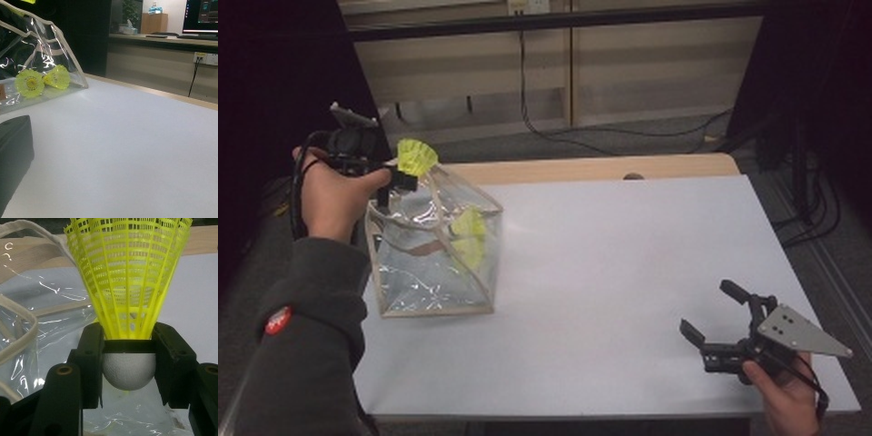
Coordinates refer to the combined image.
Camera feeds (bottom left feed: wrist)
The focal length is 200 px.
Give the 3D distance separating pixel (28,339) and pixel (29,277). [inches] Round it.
Best guess: 9 in.
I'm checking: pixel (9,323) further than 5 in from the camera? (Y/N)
Y
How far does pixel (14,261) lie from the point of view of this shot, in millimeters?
Looks like 271 mm.
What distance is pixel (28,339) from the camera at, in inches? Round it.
It's roughly 7 in from the lens.
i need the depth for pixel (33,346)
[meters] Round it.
It's roughly 0.31 m from the lens.
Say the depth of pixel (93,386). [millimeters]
Close to 77 mm.
